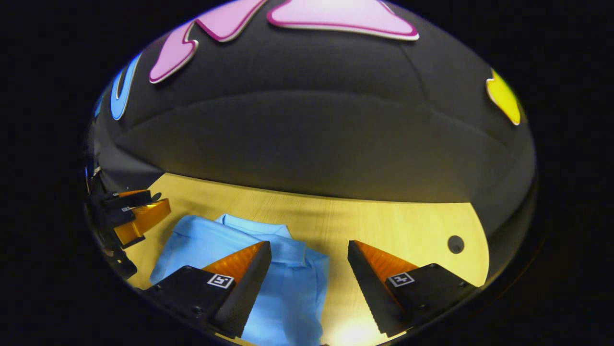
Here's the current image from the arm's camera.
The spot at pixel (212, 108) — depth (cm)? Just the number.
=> 15.7
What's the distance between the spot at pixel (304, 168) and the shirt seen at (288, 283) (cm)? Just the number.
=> 19.9
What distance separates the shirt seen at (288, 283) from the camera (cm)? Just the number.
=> 16.2
